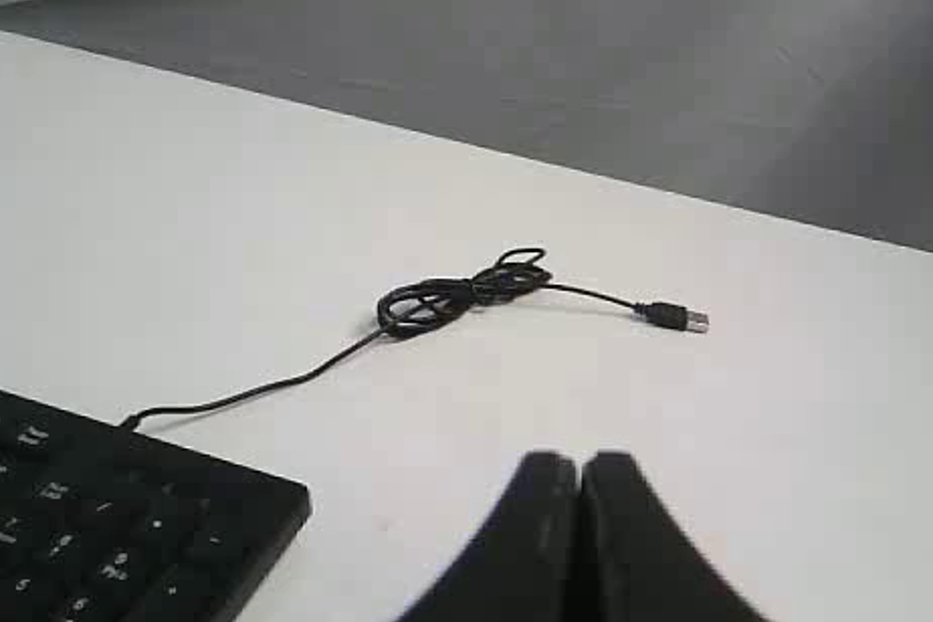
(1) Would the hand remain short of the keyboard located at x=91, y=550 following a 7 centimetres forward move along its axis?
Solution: Yes
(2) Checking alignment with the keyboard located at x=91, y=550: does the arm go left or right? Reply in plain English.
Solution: For alignment with the keyboard located at x=91, y=550, the direction of travel is left.
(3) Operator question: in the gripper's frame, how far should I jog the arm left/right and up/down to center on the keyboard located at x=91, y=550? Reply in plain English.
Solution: Aligning the claw with the keyboard located at x=91, y=550 in the gripper's frame takes 14.5 centimetres left and 10.8 centimetres down.
